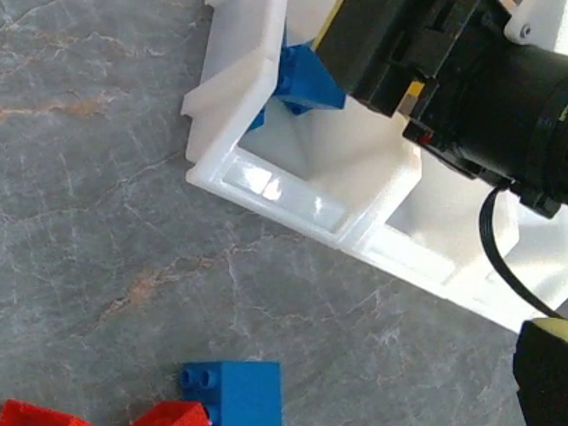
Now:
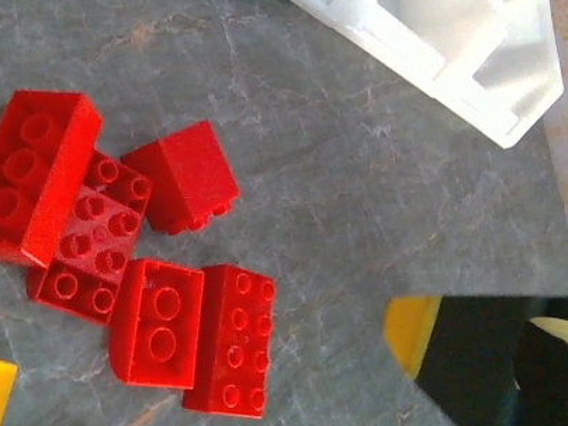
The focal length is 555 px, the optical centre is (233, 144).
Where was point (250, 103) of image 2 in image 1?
[252, 340]
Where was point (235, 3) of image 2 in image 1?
[240, 230]
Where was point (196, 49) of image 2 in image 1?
[197, 293]
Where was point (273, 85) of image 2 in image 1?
[277, 313]
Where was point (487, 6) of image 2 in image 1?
[498, 210]
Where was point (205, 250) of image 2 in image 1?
out of view
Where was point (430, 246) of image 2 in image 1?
out of view
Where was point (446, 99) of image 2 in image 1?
[458, 299]
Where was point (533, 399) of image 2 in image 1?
on the gripper
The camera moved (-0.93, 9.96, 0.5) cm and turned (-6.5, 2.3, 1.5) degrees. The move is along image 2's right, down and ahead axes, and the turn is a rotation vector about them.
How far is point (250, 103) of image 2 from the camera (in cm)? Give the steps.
Match in image 1: (252, 340)
Lens distortion: small
Corrected for the turn = (252, 340) rotated by (6.5, -2.3, -1.5) degrees = (234, 271)
Shift in y = 271 − 103 = 168 px
Pixels from centre = 271 − 144 = 127 px
Depth = (focal length × move down − pixels from centre × move ahead) / shift = (555 × 9.96 − 127 × 0.5) / 168 = (5527.8 − 63.5) / 168 = 5464.3 / 168 = 32.5 cm
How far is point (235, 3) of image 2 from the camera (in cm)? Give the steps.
Match in image 1: (240, 230)
Lens distortion: small
Corrected for the turn = (240, 230) rotated by (6.5, -2.3, -1.5) degrees = (219, 166)
Shift in y = 166 − 3 = 163 px
Pixels from centre = 166 − 144 = 22 px
Depth = (focal length × move down − pixels from centre × move ahead) / shift = (555 × 9.96 − 22 × 0.5) / 163 = (5527.8 − 11) / 163 = 5516.8 / 163 = 33.8 cm
